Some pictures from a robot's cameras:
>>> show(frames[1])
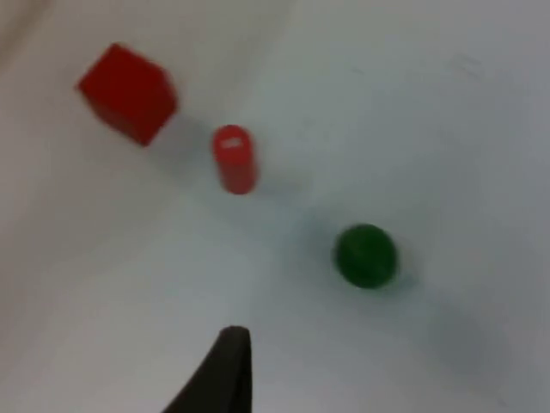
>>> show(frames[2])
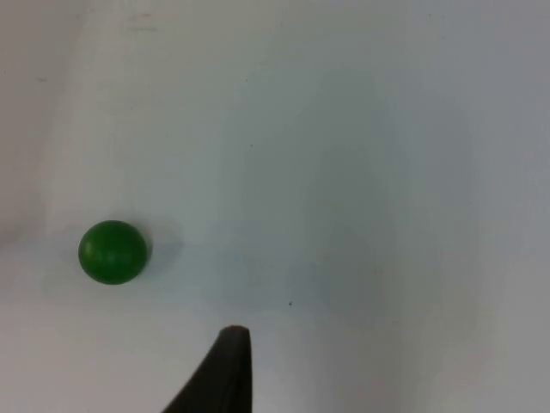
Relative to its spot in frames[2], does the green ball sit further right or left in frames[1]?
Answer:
right
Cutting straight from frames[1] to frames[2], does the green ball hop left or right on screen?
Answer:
left
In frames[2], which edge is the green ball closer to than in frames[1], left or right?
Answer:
left
